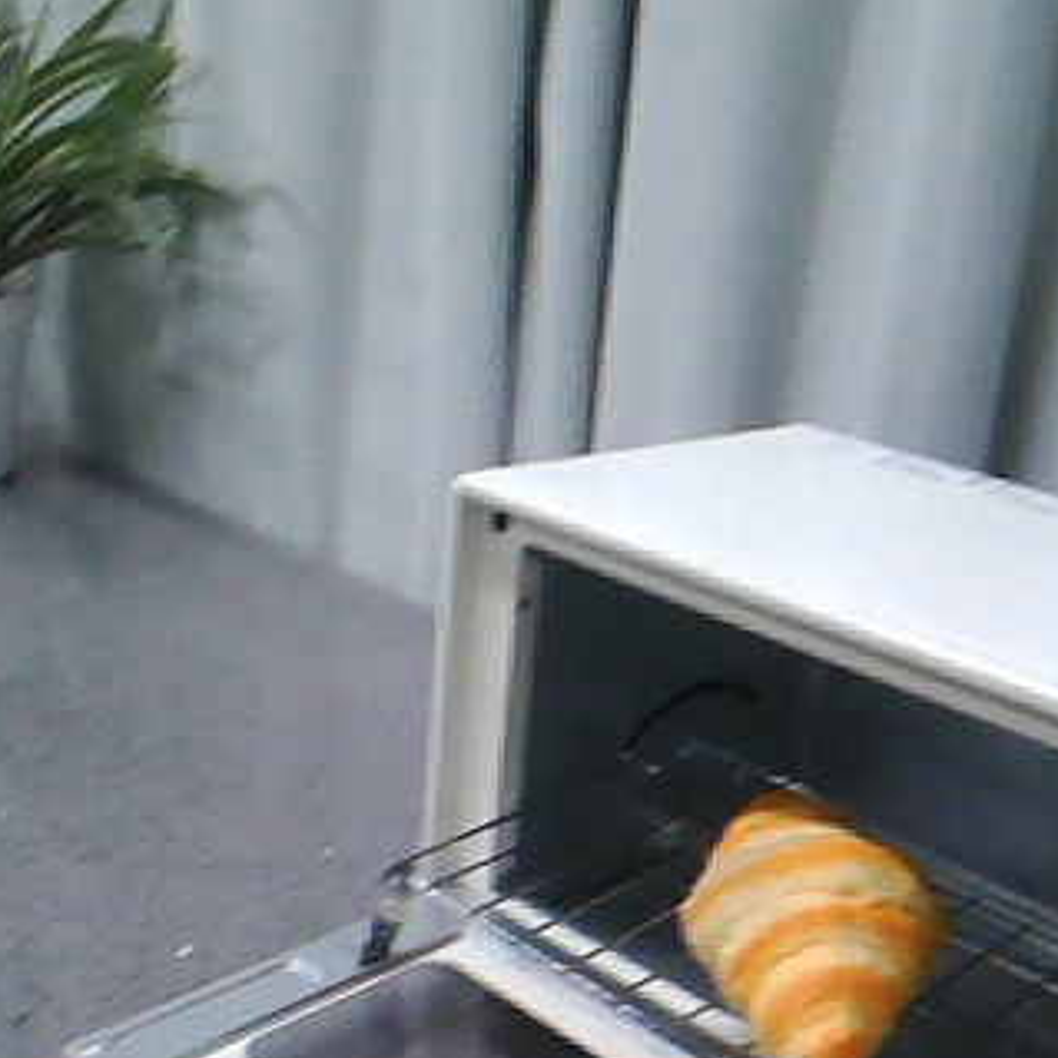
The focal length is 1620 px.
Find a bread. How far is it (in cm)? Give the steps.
Pixel: (807, 920)
Edge pixels: (703, 868), (907, 1004)
Size in pixels = sqrt((907 - 703)^2 + (1004 - 868)^2) = 245 px
True size: about 8.3 cm
Depth = focal length * true size / size in pixels = 1620 * 8.3 / 245 = 54.9 cm
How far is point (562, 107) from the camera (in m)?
0.90
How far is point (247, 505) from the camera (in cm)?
118.4
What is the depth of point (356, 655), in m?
0.98
